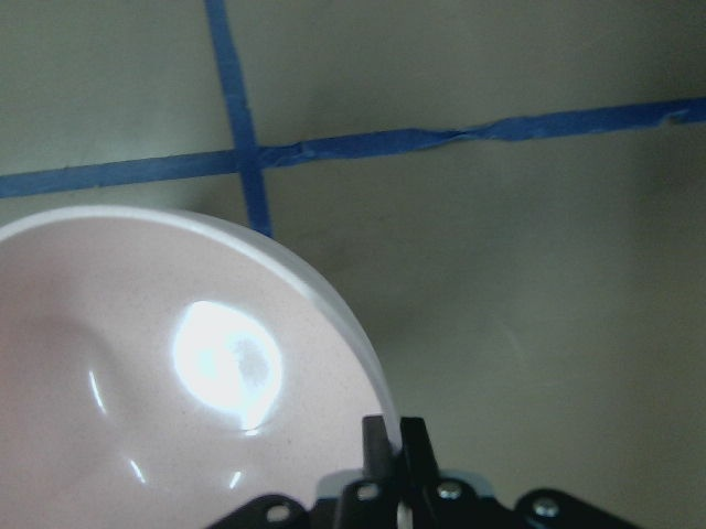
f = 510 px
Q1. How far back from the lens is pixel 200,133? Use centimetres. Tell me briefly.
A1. 21.7 cm or so.

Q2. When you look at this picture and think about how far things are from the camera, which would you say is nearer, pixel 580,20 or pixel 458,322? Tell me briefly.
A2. pixel 580,20

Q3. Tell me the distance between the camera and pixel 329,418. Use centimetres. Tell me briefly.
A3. 19.8 cm or so.

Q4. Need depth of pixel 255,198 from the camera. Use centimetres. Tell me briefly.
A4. Maybe 22.5 cm.

